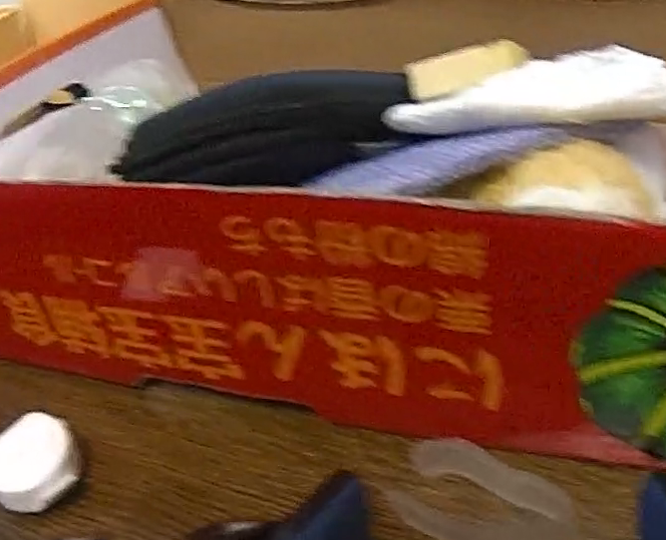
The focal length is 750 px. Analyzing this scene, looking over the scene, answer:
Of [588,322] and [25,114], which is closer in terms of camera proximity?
[588,322]

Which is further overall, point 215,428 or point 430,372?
point 215,428

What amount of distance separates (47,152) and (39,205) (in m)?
0.06

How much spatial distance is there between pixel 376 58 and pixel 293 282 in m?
0.24

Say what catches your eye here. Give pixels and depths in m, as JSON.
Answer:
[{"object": "red cardboard box", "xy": [323, 309], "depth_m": 0.170}]

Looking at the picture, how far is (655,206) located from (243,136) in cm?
10.6

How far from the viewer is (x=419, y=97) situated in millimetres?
194

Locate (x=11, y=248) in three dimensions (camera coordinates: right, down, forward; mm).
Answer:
(-93, -7, 201)

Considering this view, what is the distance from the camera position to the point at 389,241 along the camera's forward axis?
5.99 inches

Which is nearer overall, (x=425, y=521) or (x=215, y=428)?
(x=425, y=521)

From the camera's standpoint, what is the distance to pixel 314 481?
0.18m

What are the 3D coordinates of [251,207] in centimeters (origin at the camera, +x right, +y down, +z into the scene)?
(-1.8, -1.3, 16.0)

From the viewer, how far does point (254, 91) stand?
0.19 metres

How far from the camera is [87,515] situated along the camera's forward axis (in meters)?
0.18

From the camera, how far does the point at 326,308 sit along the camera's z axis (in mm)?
170

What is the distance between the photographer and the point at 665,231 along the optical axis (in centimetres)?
12.8

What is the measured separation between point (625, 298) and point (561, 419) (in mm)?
39

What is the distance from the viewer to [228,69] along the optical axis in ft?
1.35
